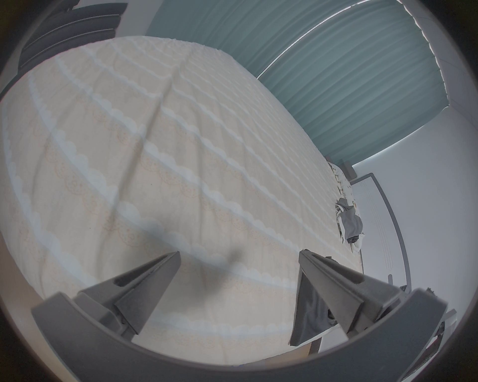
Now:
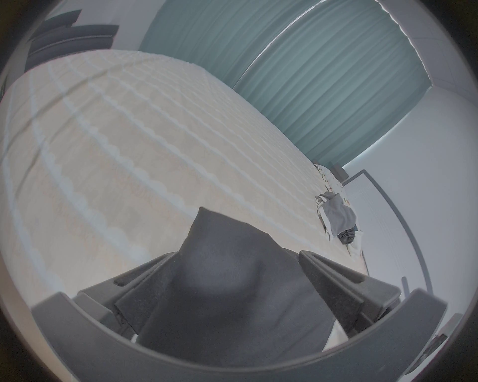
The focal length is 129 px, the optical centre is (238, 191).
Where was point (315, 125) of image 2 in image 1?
[333, 124]
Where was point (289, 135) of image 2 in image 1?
[308, 131]
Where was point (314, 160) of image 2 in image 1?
[327, 156]
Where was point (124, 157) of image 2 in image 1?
[269, 229]
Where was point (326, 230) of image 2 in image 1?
[341, 235]
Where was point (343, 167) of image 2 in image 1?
[352, 166]
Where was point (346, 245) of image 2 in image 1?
[351, 244]
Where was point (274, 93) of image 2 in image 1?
[299, 87]
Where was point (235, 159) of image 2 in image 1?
[303, 195]
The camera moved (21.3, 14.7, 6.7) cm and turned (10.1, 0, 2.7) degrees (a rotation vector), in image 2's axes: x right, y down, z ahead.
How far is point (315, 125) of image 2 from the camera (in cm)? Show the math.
Match in image 1: (333, 124)
Lens distortion: too large to triangulate
Depth by eye: about 128.8 cm
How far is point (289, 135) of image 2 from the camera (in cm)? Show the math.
Match in image 1: (308, 131)
Lens distortion: too large to triangulate
Depth by eye: about 145.3 cm
